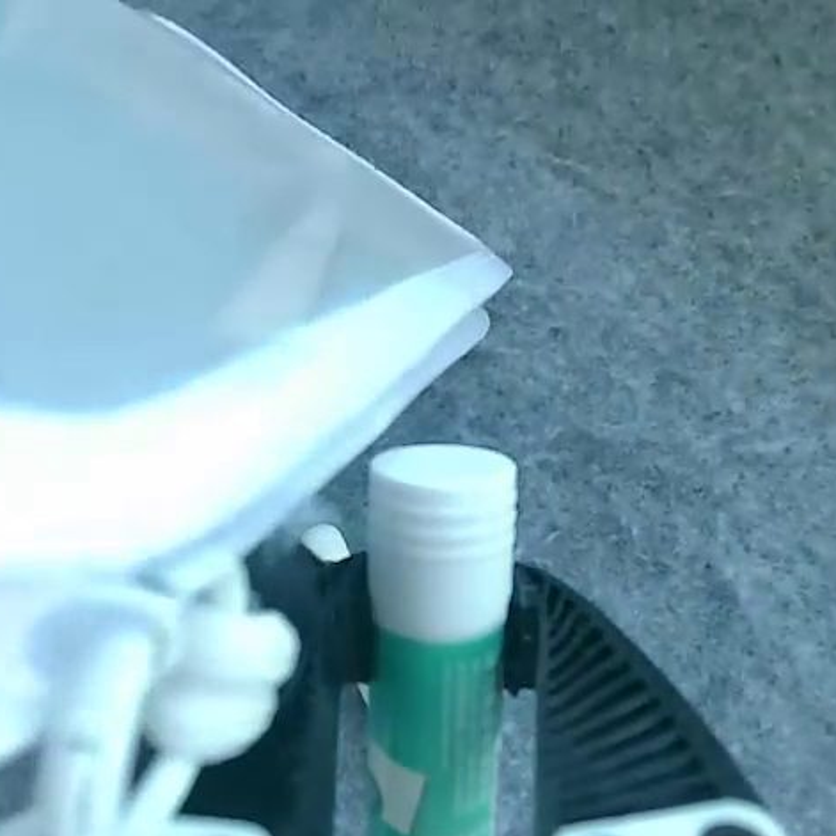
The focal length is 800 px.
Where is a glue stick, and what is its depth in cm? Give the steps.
Position in the image: (442, 501)
Endpoints: (377, 648), (501, 648)
Apparent size = 501 - 377 = 124 px
Physical size ≈ 1.8 cm
Distance from the camera = focal length × physical size / apparent size = 800 × 1.8 / 124 = 11.6 cm
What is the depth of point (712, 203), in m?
0.24
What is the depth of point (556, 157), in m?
0.24
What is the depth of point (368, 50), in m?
0.25
